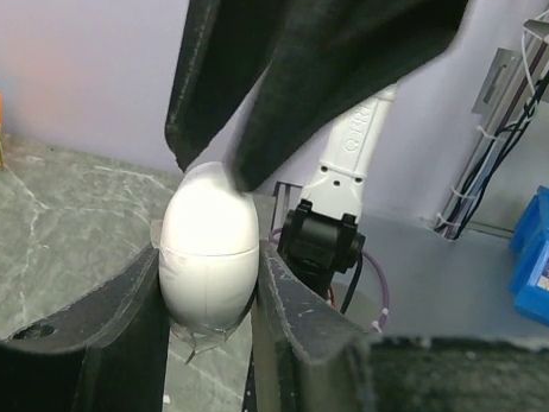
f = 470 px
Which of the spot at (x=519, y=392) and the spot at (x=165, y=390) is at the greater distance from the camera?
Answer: the spot at (x=165, y=390)
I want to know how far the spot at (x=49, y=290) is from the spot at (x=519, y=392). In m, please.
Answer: about 0.557 meters
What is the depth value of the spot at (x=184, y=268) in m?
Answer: about 0.101 meters
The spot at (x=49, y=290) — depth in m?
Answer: about 0.511 meters
